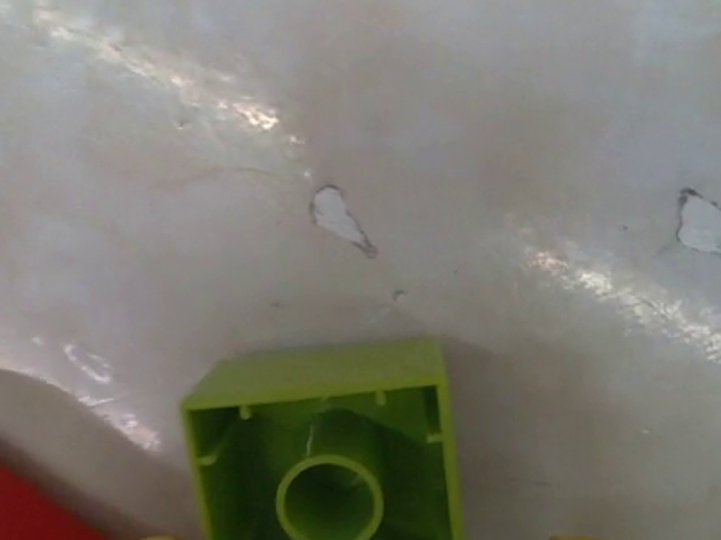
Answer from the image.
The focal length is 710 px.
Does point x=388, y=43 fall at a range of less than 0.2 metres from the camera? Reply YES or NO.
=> YES.
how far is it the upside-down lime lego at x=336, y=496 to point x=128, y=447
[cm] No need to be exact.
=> About 3 centimetres.
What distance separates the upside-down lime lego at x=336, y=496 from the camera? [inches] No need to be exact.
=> About 4 inches.
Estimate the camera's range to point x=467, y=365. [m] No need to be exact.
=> About 0.10 metres.
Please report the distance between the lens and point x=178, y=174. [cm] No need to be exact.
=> About 10 centimetres.
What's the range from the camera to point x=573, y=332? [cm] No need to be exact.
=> About 10 centimetres.
